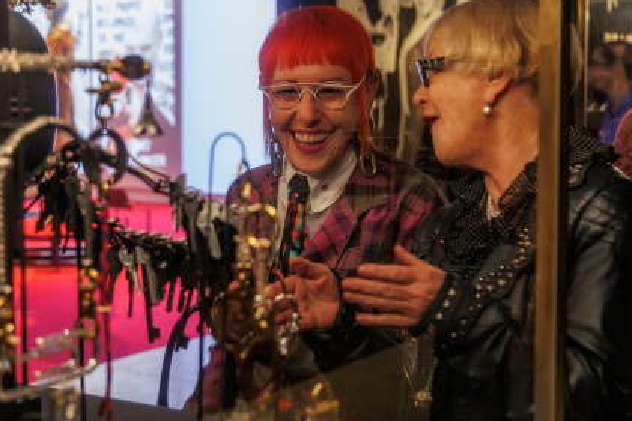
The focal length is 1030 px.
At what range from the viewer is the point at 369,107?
1.12 metres

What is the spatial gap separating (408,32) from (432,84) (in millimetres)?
67

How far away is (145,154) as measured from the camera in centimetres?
103

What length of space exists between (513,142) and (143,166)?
0.41 meters

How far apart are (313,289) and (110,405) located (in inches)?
9.6

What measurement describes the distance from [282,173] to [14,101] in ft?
0.93

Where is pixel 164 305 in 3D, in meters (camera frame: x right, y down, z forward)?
(-0.16, 0.10, 1.09)

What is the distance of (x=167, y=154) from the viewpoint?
1036 mm

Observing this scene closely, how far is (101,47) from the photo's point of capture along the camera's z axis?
1029 millimetres

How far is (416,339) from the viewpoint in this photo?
114cm

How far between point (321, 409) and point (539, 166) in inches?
14.2

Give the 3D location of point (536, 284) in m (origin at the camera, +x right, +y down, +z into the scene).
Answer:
(0.24, 0.08, 1.14)

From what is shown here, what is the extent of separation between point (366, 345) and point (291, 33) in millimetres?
351

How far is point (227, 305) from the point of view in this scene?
3.51ft

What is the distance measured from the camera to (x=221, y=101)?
1087 millimetres

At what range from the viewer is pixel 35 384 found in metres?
1.03

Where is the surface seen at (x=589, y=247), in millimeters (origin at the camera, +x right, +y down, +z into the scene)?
(309, 42, 1164)

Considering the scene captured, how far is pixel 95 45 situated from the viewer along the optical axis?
3.38ft
